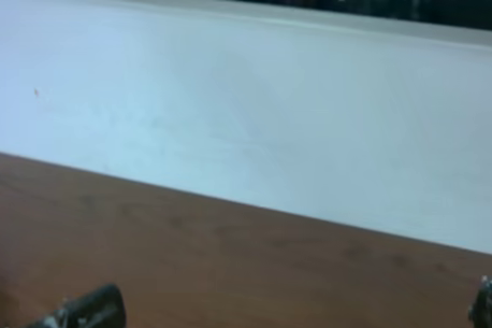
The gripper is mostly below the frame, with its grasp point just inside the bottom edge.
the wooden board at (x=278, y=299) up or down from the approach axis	Down
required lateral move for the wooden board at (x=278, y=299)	Left
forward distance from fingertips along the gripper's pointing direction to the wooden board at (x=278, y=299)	33.6 centimeters
